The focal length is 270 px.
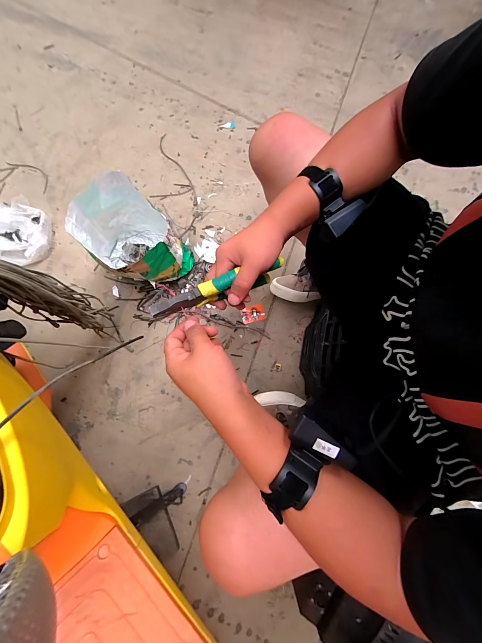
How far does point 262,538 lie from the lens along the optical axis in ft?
0.933

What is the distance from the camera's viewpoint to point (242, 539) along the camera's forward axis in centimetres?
28.3

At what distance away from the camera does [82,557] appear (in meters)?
0.454

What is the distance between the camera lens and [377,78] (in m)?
1.041

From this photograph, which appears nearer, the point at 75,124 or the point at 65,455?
the point at 65,455

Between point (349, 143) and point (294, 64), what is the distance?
3.403 ft

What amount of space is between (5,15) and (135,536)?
1942 millimetres

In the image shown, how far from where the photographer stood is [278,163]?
1.392 ft

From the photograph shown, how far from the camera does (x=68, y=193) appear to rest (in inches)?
37.29

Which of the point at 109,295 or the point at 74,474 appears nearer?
the point at 74,474

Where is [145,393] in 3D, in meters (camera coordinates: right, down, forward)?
(-0.273, 0.206, 0.776)

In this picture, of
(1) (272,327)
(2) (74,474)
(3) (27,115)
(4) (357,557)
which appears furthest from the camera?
(3) (27,115)

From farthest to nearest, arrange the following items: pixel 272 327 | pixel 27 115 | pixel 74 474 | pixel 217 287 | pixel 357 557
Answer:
1. pixel 27 115
2. pixel 272 327
3. pixel 74 474
4. pixel 217 287
5. pixel 357 557

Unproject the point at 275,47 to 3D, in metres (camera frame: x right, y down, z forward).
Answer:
(0.139, -1.095, 1.087)

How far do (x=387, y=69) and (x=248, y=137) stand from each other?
0.644 m

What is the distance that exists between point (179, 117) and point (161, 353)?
86.8 centimetres

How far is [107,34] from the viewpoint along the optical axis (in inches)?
44.00

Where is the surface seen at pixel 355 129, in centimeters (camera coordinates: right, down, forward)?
(15.0, -25.2, 35.8)

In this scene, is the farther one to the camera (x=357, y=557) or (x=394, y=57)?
(x=394, y=57)

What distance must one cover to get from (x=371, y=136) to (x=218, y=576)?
544 mm

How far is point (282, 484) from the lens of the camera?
0.259 meters

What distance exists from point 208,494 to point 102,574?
0.976ft

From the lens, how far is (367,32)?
3.650 ft
